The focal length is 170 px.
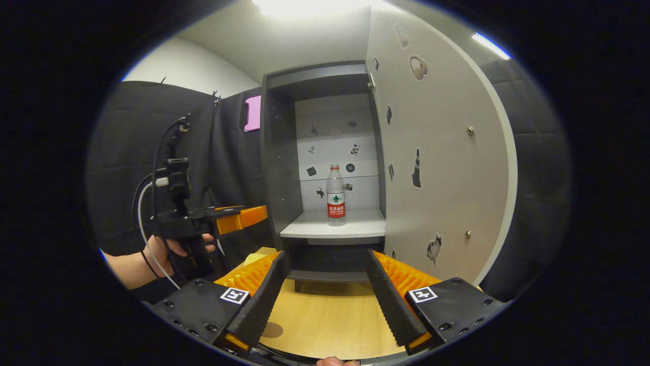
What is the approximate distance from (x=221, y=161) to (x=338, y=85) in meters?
0.80

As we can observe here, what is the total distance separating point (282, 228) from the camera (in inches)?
18.84

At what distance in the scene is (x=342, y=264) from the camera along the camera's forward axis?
53.0 centimetres

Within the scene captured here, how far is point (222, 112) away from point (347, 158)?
935mm

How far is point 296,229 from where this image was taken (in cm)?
47.0

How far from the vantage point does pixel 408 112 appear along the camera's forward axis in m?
0.20

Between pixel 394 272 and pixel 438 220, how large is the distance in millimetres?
94

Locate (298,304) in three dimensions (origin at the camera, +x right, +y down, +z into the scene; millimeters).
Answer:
(-102, 490, 441)

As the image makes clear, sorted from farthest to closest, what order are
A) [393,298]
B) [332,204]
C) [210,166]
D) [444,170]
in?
[210,166]
[332,204]
[444,170]
[393,298]

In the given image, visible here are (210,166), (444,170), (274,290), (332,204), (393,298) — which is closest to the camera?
(393,298)

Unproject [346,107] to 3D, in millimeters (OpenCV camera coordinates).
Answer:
(86, -382, 606)

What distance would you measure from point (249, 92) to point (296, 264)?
114.4 centimetres

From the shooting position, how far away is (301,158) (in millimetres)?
652

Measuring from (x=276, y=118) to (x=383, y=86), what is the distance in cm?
35.5

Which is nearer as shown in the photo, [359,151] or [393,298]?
[393,298]

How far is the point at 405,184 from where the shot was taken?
25.3 cm

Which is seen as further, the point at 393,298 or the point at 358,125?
the point at 358,125

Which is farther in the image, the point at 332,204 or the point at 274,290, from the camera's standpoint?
the point at 332,204

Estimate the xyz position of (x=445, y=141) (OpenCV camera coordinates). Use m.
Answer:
(0.116, -0.050, 0.121)

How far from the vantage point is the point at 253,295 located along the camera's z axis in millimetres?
69

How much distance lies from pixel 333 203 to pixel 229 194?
0.68 metres

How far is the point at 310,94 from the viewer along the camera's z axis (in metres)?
0.55

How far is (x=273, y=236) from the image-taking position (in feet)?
1.49
